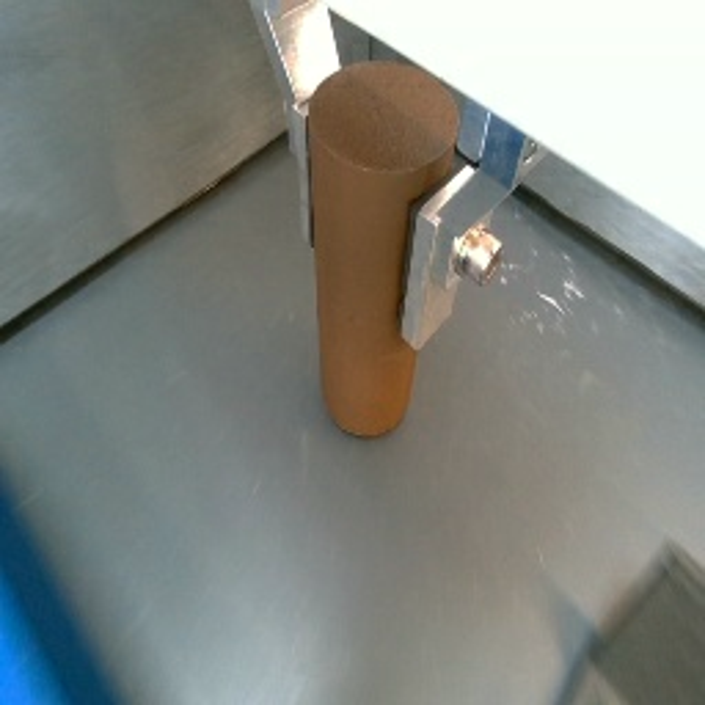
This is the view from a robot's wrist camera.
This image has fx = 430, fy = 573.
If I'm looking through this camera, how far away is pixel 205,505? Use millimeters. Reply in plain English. The camera's distance to pixel 205,505 comes out to 174 millimetres.
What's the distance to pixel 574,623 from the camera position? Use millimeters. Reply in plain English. Looking through the camera, pixel 574,623 is about 155 millimetres away.
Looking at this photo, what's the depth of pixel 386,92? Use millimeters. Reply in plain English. Judging by eye, pixel 386,92 is 126 millimetres from the camera.
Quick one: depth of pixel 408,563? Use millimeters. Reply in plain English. Along the camera's viewing axis, pixel 408,563 is 164 millimetres out.
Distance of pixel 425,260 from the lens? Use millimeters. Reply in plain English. In camera coordinates, pixel 425,260 has a depth of 116 millimetres.
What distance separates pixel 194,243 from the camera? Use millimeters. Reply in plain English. The scene depth at pixel 194,243 is 240 millimetres.
